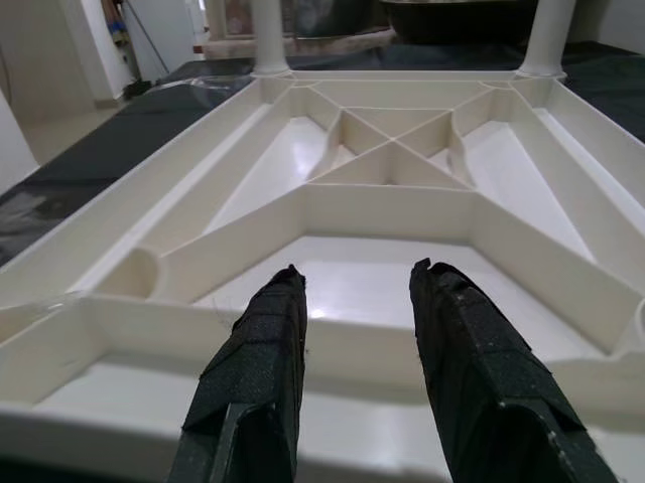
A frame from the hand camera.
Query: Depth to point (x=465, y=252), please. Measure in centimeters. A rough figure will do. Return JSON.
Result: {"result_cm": 21}
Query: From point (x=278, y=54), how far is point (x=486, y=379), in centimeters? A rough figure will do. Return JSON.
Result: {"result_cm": 49}
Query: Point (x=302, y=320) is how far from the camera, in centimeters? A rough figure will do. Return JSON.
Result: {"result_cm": 9}
